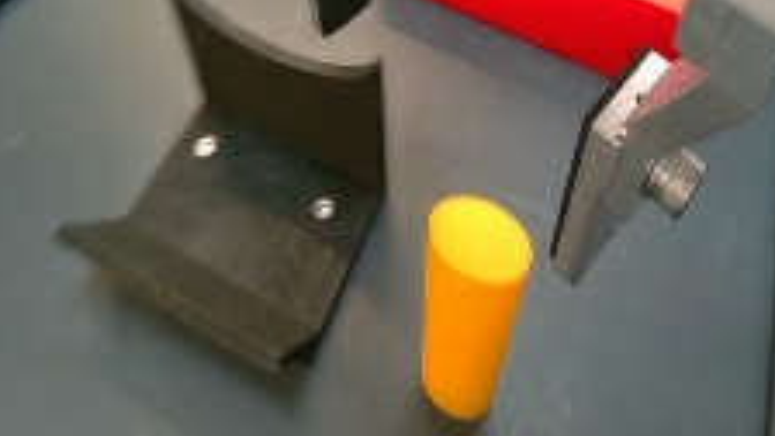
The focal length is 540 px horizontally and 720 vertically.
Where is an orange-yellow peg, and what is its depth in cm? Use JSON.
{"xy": [479, 257], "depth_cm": 17.3}
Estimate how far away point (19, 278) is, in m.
0.276
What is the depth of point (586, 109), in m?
0.335
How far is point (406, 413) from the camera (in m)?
0.253
